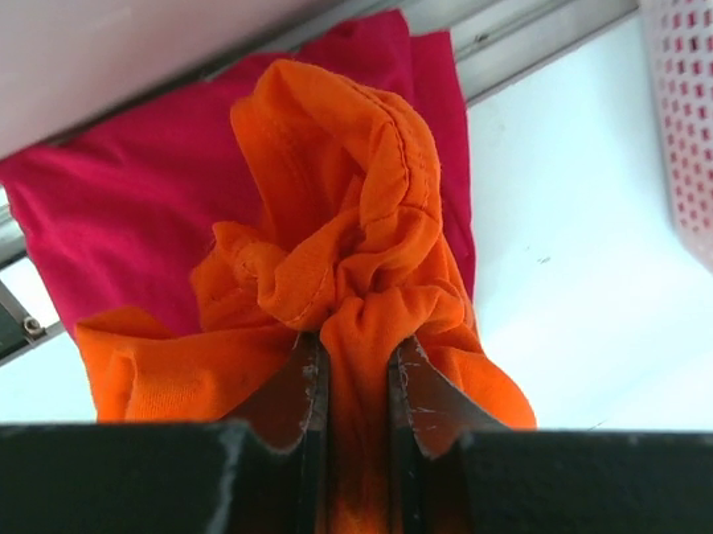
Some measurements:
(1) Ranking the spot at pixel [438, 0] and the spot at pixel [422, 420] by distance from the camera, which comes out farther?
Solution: spot at pixel [438, 0]
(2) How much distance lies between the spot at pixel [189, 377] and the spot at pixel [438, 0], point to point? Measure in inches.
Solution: 9.2
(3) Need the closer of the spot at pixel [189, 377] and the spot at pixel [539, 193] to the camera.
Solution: spot at pixel [189, 377]
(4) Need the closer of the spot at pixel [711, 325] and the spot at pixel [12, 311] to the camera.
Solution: spot at pixel [12, 311]
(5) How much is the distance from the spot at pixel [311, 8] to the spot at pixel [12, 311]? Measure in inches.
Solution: 9.0
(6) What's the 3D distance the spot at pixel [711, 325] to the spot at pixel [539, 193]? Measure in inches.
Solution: 6.6
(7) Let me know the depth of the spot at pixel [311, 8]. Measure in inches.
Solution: 9.8
